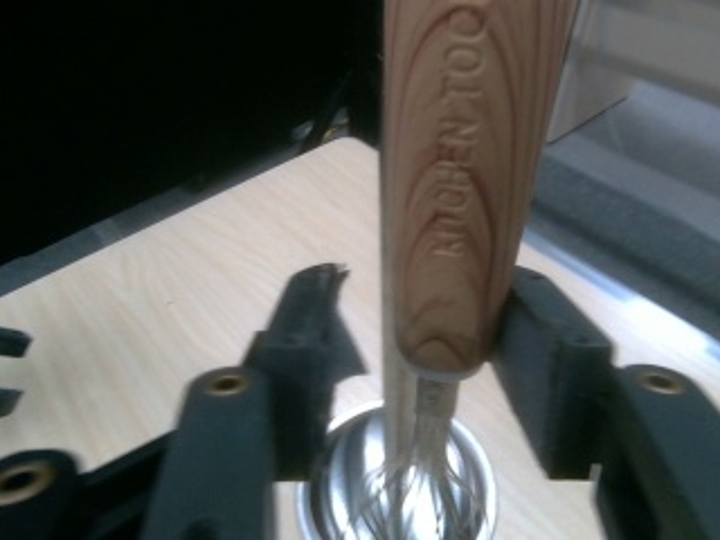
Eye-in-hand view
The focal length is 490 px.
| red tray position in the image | Not in frame. |
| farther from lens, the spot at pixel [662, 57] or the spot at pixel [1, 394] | The spot at pixel [662, 57]. |
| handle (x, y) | [469, 169] |
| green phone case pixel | Not in view. |
